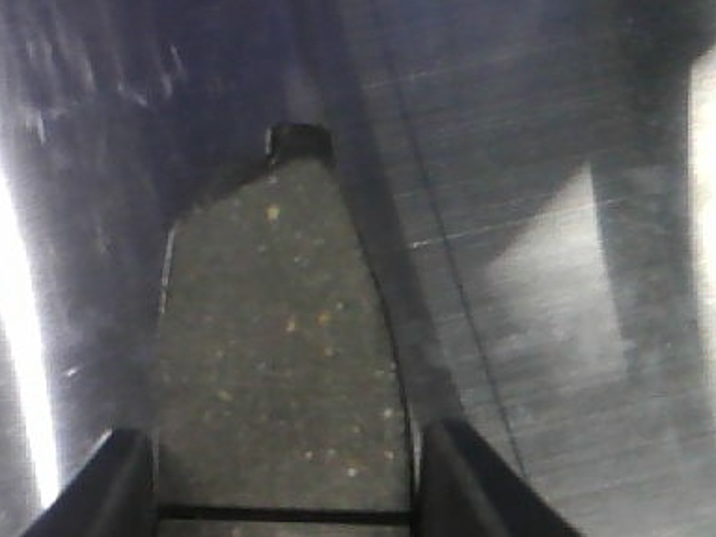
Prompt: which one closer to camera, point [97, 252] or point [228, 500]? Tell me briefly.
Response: I'd say point [228, 500].

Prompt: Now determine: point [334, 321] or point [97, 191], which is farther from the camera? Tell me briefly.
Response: I'd go with point [97, 191].

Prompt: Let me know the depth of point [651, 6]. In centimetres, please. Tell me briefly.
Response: 25 cm.

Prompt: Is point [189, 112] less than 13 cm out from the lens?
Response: No

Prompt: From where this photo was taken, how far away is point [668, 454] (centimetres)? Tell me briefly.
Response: About 23 cm.

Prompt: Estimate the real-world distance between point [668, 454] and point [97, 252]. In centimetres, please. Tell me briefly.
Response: Looks like 15 cm.

